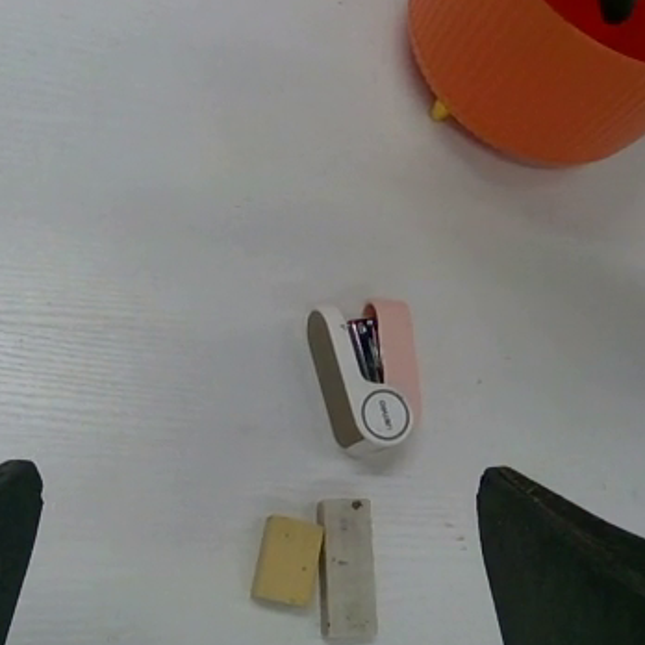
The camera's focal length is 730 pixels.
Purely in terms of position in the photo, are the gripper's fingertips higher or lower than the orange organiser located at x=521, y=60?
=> lower
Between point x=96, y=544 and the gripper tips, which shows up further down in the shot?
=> point x=96, y=544
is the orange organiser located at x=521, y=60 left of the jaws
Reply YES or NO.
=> NO
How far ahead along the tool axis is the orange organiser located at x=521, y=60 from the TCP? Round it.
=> 0.22 m
